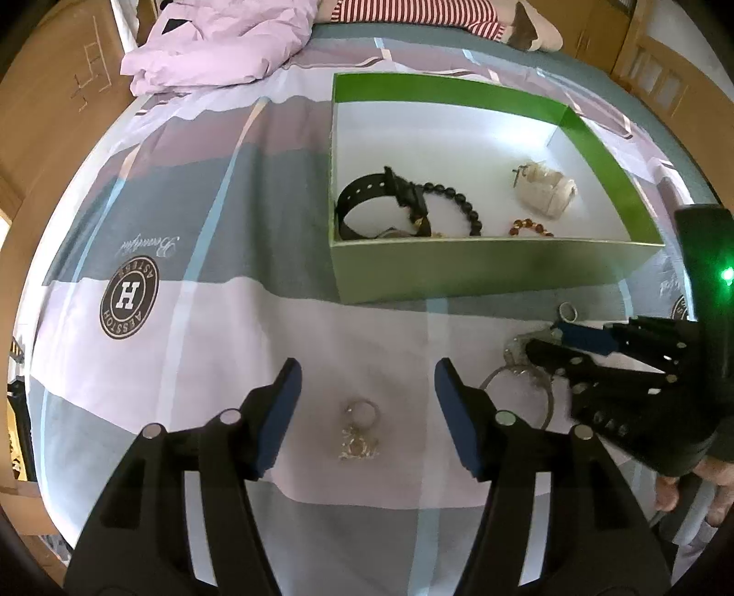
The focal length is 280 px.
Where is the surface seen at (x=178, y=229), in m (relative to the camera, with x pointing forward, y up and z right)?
(0.217, 0.057, -0.176)

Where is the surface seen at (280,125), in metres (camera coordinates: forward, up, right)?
(0.275, 0.192, -0.099)

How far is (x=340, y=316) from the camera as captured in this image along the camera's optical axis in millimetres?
186

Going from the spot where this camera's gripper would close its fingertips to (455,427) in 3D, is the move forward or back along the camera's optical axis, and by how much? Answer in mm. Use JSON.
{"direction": "back", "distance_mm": 45}

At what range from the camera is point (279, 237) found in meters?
0.211

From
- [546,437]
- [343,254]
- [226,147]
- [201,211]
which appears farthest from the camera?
[226,147]

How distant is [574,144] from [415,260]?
0.279 m

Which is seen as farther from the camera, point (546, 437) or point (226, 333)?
point (226, 333)

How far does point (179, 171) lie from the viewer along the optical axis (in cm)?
25.2

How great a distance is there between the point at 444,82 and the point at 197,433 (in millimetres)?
318

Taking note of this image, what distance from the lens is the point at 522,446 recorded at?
61mm

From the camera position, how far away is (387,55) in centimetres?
38.7

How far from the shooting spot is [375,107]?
0.242 metres

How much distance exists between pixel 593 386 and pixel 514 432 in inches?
2.68

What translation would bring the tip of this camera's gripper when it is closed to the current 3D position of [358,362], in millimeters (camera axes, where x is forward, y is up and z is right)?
(42, -10, -5)

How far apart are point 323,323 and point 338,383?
0.132ft

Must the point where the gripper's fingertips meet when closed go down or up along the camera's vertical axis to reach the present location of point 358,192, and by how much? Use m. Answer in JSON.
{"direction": "up", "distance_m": 0.088}

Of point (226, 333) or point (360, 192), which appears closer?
point (360, 192)

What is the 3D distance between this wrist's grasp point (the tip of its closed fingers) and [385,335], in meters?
0.052

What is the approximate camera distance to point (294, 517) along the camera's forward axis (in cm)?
12.7

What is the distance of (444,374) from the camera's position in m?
0.104

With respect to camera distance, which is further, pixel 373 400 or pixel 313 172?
pixel 313 172

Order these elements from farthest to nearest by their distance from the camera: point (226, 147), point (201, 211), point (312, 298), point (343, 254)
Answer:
point (226, 147), point (201, 211), point (312, 298), point (343, 254)

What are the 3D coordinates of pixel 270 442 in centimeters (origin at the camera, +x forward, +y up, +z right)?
(7.5, -4.7, -3.0)

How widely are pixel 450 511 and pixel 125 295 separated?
30.9 cm

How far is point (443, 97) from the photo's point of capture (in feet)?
0.756

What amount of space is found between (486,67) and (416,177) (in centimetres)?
43.3
